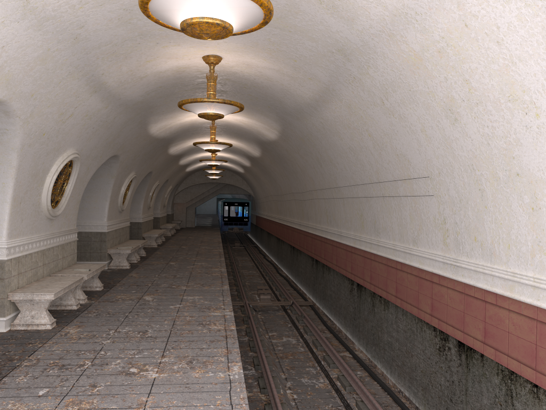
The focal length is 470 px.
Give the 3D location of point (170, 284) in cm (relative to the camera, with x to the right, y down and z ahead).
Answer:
(-222, 173, 1025)

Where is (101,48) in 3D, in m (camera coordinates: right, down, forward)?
(-2.08, -1.89, 5.72)

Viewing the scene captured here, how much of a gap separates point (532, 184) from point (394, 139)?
2467 mm

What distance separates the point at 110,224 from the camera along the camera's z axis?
1265 centimetres

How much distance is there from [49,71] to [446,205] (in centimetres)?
485

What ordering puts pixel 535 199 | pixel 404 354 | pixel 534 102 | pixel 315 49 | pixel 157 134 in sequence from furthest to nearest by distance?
pixel 157 134 → pixel 404 354 → pixel 315 49 → pixel 535 199 → pixel 534 102

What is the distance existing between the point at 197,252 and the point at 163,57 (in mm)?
10791

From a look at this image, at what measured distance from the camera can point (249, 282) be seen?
17606 mm

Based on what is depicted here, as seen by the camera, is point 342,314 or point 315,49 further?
point 342,314

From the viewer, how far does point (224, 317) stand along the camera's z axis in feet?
24.3

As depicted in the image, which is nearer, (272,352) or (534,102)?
(534,102)

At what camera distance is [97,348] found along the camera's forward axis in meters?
5.77

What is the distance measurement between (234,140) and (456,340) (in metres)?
11.9

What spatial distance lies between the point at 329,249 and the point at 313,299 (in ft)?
9.26

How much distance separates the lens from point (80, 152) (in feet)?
27.7

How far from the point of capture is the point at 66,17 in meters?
4.64

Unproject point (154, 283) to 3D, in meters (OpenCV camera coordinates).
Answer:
(-2.58, 1.72, 10.34)

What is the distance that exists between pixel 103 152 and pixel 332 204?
5141 millimetres

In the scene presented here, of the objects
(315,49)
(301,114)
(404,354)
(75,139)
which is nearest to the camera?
(315,49)

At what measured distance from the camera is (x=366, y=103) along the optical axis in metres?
6.32

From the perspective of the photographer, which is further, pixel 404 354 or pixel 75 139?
pixel 75 139

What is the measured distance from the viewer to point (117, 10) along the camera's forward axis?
4990mm

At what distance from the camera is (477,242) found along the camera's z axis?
499 centimetres
